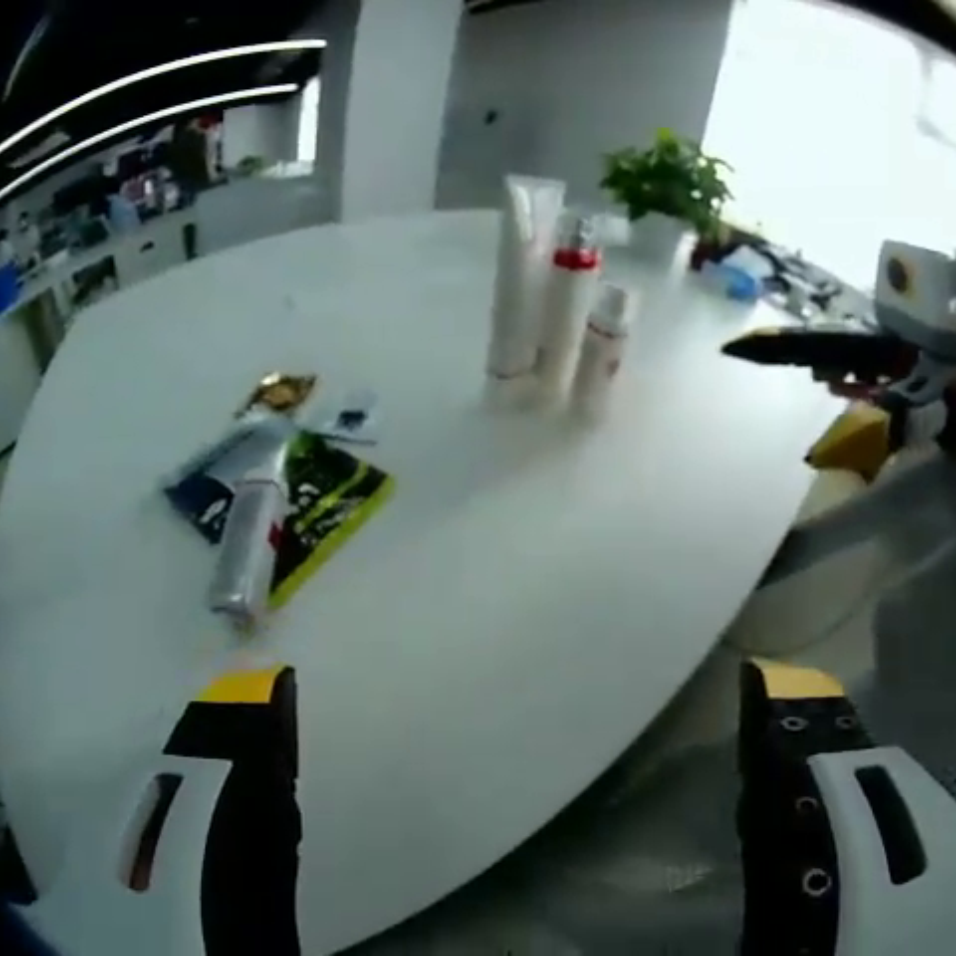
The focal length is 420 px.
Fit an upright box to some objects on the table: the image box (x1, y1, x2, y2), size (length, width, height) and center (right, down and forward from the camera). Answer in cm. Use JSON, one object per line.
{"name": "white squeeze tube", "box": [207, 440, 289, 629], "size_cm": [10.1, 3.2, 3.2], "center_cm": [-12.5, 3.6, 21.5]}

